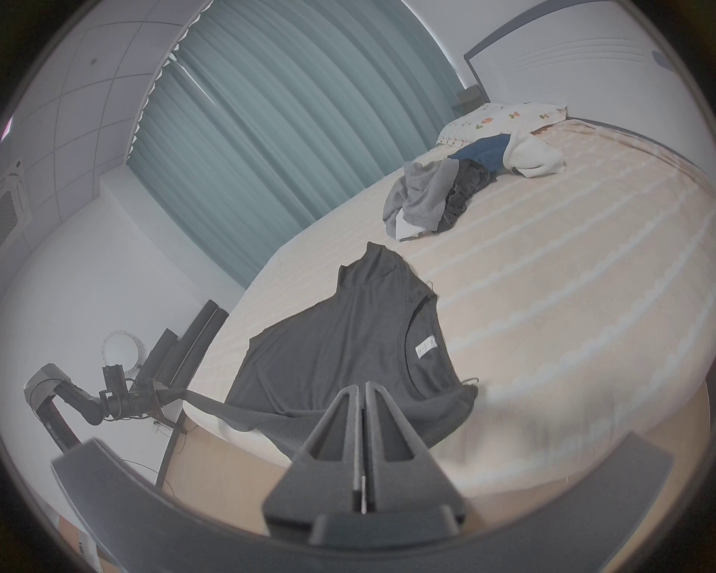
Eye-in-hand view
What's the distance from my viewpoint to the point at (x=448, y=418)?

The point at (x=448, y=418) lies at roughly 14.6cm from the camera.

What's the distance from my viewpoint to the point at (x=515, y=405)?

The point at (x=515, y=405) lies at roughly 13.8cm from the camera.

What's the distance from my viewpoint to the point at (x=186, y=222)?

The point at (x=186, y=222) lies at roughly 187.5cm from the camera.

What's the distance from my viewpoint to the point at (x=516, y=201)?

The point at (x=516, y=201) lies at roughly 31.4cm from the camera.

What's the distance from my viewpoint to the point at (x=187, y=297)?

The point at (x=187, y=297) lies at roughly 190.4cm from the camera.

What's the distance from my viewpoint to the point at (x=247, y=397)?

The point at (x=247, y=397) lies at roughly 39.7cm from the camera.

